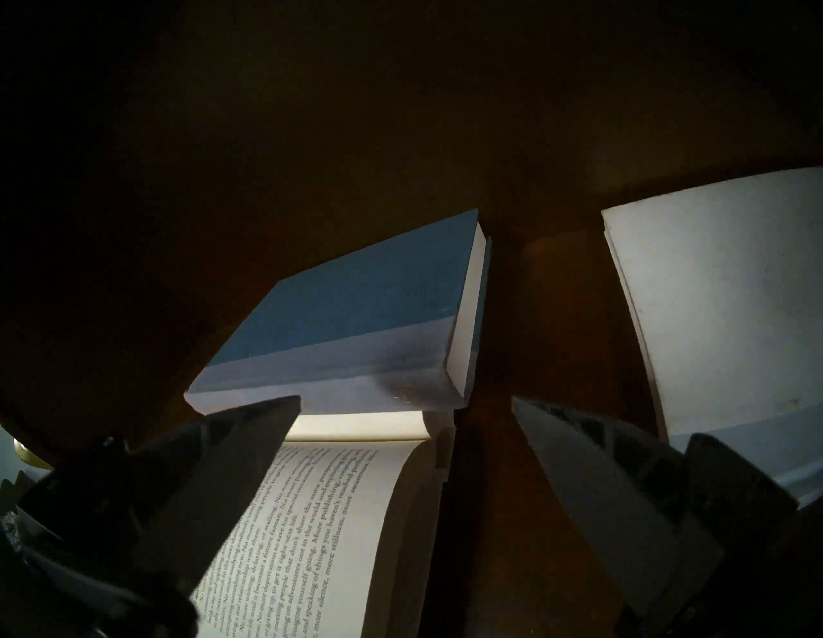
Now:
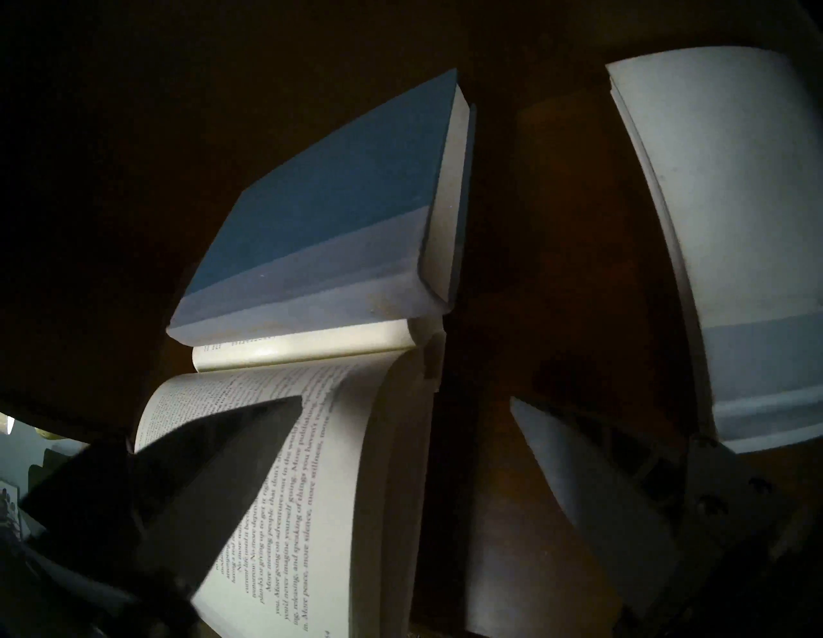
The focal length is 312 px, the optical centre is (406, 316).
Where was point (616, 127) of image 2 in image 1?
[607, 263]
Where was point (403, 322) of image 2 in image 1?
[419, 414]
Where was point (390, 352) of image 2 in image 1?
[407, 441]
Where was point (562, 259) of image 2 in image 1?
[558, 373]
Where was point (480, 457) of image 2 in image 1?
[482, 546]
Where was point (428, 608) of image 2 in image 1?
out of view
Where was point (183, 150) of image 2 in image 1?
[233, 236]
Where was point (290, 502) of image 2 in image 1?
[307, 571]
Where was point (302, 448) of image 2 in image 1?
[324, 522]
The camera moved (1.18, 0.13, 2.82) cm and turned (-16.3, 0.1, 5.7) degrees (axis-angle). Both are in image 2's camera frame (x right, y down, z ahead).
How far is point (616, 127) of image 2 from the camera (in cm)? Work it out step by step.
Same point in image 1: (607, 263)
Lens distortion: too large to triangulate
Depth by eye ≈ 14.8 cm
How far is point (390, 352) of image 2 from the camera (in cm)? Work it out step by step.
Same point in image 1: (407, 441)
Lens distortion: small
Corrected for the turn = (407, 441) rotated by (16.3, -0.1, -5.7) degrees = (414, 346)
Shift in x = 414 − 390 = 24 px
Pixels from centre = 414 − 406 = 8 px
Depth = (focal length × move right − pixels from centre × move ahead) ÷ shift = (312 × 1.18 − 8 × 2.82) ÷ 24 = (368.16 − 22.56) ÷ 24 = 345.6 ÷ 24 = 14.4 cm
